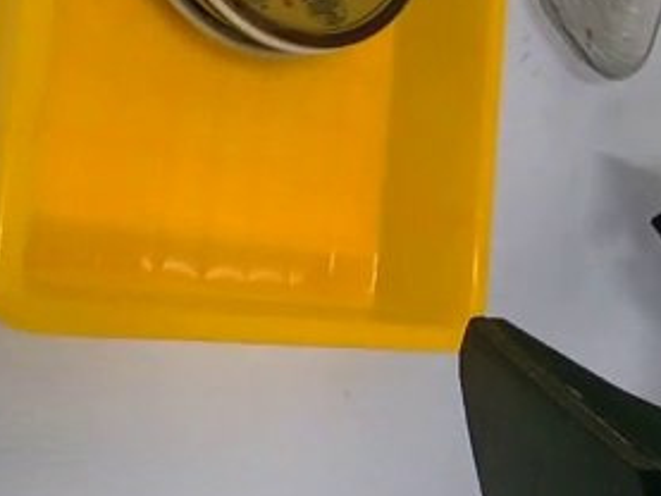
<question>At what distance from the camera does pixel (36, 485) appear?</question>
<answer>The depth of pixel (36, 485) is 14.0 inches.</answer>
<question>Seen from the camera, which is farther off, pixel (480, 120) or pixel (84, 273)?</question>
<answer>Comparing pixel (480, 120) with pixel (84, 273), the object at greater depth is pixel (480, 120).</answer>
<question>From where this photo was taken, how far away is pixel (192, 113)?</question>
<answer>Looking through the camera, pixel (192, 113) is about 15.8 inches away.</answer>
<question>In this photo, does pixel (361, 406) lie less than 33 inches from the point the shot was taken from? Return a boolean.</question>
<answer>true</answer>
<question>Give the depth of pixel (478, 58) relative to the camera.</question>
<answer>From where the picture was taken, pixel (478, 58) is about 17.8 inches away.</answer>
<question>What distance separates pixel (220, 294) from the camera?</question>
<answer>The camera sees pixel (220, 294) at a depth of 16.3 inches.</answer>
